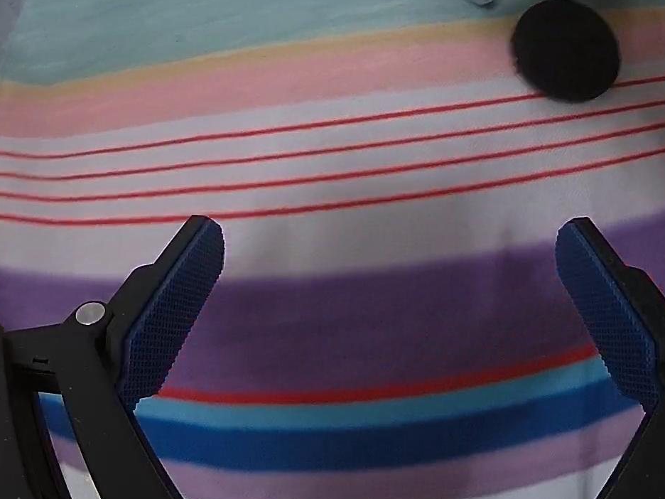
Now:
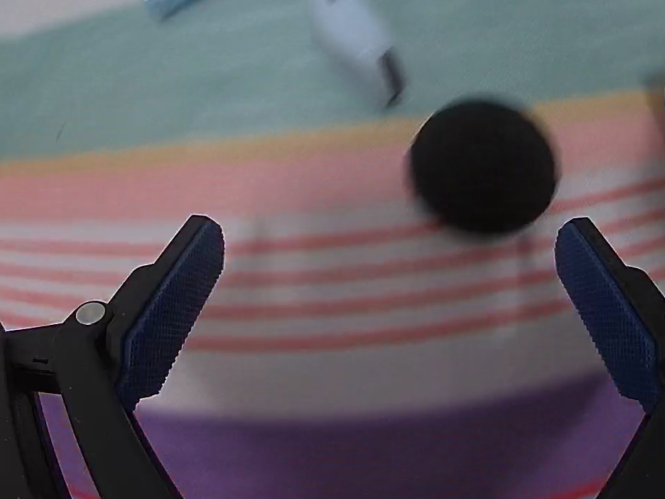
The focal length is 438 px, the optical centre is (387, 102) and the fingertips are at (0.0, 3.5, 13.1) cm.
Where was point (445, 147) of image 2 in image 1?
[538, 36]
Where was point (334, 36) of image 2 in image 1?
out of view
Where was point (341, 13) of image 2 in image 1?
out of view
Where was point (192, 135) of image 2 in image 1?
[320, 32]
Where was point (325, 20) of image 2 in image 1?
out of view
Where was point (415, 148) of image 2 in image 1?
[514, 36]
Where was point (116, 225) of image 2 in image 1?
[246, 115]
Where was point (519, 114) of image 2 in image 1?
[594, 13]
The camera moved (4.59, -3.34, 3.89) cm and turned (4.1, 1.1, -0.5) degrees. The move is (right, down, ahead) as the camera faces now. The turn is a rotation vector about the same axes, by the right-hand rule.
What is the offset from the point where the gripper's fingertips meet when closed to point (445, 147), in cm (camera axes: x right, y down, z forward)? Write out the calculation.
Same point in image 1: (538, 36)
Lens distortion: too large to triangulate
Depth by eye ~ 15.4 cm
Right of the camera = (x - centre x) * depth / focal length = (445 - 387) * 15.4 / 438 = 2.0 cm
Down from the camera = (y - centre y) * depth / focal length = (147 - 102) * 15.4 / 438 = 1.6 cm
Offset = (right, down, depth) - fingertips = (2.0, 1.6, 15.4) - (0.0, 3.5, 13.1) = (2.0, -1.9, 2.3) cm
Would closing now pinch that exact spot? no
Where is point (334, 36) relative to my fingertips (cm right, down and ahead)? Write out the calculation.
Same point in image 1: out of view, so can't triangulate
Depth by eye ~ 14.9 cm
Right of the camera = (x - centre x) * depth / focal length = (334 - 387) * 14.9 / 438 = -1.8 cm
Down from the camera = (y - centre y) * depth / focal length = (36 - 102) * 14.9 / 438 = -2.2 cm
Offset = (right, down, depth) - fingertips = (-1.8, -2.2, 14.9) - (0.0, 3.5, 13.1) = (-1.8, -5.7, 1.8) cm
Would closing now pinch that exact spot? no
